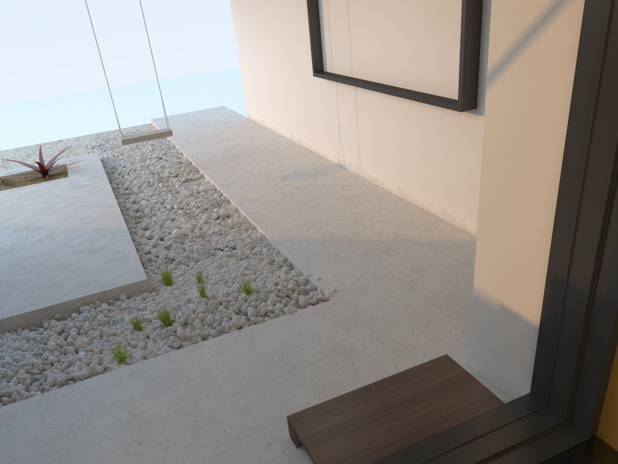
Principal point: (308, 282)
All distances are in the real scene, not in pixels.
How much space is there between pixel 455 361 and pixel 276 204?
7.28 ft

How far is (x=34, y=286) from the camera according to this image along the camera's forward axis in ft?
10.3

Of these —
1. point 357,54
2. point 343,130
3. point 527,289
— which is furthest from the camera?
point 343,130

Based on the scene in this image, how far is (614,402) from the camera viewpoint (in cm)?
157

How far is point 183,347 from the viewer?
259cm

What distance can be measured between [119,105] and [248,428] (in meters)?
12.5

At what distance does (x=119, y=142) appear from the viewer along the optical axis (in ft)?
21.1

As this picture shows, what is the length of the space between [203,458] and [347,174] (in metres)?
3.10

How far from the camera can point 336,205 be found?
3944 mm

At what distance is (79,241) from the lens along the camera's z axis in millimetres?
3652

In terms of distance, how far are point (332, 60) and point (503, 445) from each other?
11.5 ft

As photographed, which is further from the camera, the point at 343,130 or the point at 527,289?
the point at 343,130

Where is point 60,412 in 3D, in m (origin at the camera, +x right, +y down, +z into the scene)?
(-1.04, 0.54, 2.22)

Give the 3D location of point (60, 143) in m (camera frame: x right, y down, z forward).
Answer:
(-3.21, -1.79, 6.88)

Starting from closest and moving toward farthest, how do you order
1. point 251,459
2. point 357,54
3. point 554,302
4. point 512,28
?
point 512,28 < point 554,302 < point 251,459 < point 357,54

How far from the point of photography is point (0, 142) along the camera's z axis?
10.4m

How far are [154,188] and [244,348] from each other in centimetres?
286

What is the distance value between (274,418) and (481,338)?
0.87 m

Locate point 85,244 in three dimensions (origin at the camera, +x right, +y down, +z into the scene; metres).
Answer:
(-1.51, -0.26, 3.60)

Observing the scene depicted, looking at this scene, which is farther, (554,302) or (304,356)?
(304,356)

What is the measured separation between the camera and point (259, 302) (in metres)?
2.86

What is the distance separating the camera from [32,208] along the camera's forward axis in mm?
4361

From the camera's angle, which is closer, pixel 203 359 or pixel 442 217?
pixel 203 359
